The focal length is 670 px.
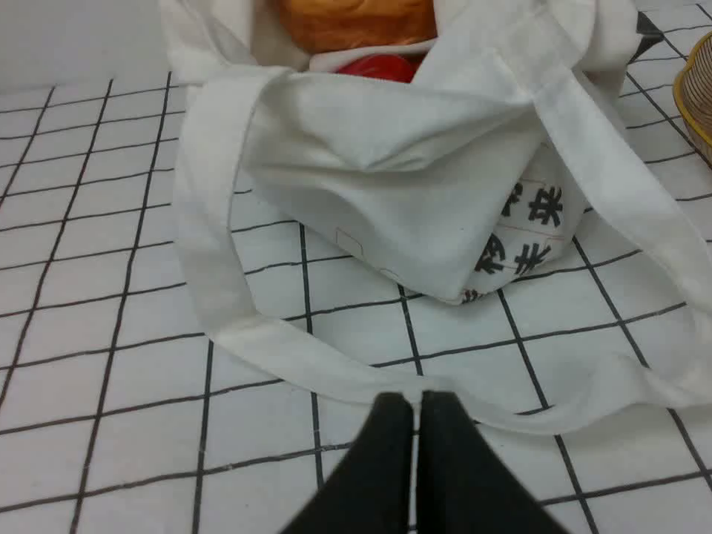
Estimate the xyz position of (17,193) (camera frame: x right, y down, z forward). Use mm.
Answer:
(-214, -46, 443)

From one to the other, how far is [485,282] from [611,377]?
0.071 meters

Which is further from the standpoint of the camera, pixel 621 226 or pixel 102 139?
pixel 102 139

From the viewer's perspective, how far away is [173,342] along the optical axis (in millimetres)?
330

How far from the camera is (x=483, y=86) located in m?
0.254

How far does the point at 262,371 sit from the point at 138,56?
13.29 inches

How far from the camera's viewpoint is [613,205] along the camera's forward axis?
26.1 centimetres

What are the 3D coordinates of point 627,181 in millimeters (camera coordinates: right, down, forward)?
(107, -34, 257)

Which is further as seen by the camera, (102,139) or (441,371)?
(102,139)

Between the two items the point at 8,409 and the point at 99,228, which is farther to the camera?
the point at 99,228

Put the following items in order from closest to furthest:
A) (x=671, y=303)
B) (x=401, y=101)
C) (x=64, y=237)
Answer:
(x=401, y=101) → (x=671, y=303) → (x=64, y=237)

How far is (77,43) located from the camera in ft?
1.737

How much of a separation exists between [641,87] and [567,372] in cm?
24.8

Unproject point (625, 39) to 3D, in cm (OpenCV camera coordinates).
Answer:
(12.3, -10.4, 30.0)

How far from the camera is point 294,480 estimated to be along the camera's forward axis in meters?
0.266

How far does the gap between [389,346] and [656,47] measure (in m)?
0.328

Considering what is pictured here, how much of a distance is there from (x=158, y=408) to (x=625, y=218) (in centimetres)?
21.4

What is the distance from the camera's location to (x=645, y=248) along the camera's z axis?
0.265 metres

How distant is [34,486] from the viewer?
0.919 ft

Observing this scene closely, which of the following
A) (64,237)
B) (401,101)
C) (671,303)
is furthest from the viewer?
(64,237)

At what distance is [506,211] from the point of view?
0.298m

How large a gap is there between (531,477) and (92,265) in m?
0.261

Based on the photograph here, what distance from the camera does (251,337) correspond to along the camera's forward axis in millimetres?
306
